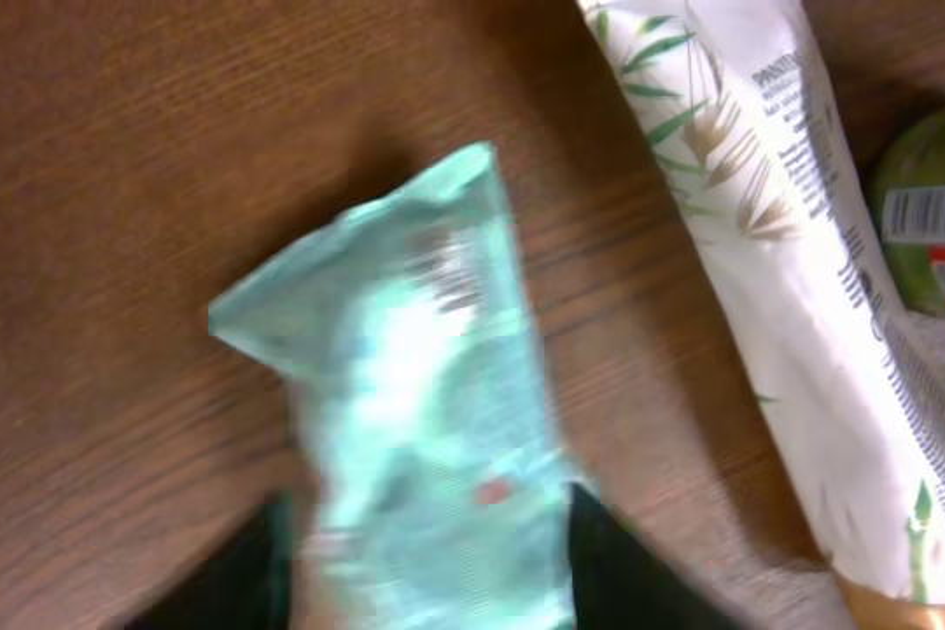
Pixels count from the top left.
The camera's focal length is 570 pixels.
sideways and vertical correction to aim the gripper at the green-lidded jar? [centimetres] Leave out the unit. Count left and down as positive. -13.7, -3.7
what's the forward distance to the green-lidded jar from the fingertips along the approach axis
[centimetres] Leave out the unit. 8.5
